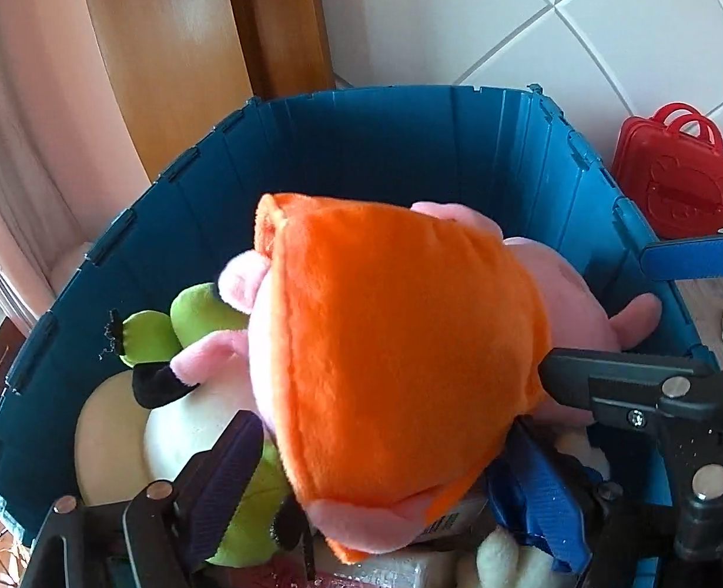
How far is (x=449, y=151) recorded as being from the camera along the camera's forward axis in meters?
0.47

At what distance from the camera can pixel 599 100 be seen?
0.54 m

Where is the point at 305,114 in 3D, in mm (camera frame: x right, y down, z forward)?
(-82, -255, 468)

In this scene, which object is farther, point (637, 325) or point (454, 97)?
point (454, 97)

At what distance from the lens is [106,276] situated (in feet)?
0.79

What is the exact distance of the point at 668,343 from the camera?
12.3cm

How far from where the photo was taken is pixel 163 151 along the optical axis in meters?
0.60

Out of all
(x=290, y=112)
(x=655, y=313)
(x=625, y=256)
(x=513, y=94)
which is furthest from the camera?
(x=290, y=112)

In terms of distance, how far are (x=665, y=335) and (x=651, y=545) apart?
0.387ft

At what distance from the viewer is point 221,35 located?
17.14 inches

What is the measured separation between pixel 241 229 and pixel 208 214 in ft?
0.20

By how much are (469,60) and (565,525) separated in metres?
0.71

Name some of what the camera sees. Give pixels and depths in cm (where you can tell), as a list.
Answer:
- bin (358, 139): 48.1 cm
- pig (382, 357)

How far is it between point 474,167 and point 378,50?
31.8 centimetres

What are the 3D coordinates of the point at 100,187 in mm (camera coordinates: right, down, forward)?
(-777, -331, 844)

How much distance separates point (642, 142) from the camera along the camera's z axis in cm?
46.6

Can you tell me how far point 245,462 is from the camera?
9.8 cm

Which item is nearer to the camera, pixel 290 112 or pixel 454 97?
pixel 454 97
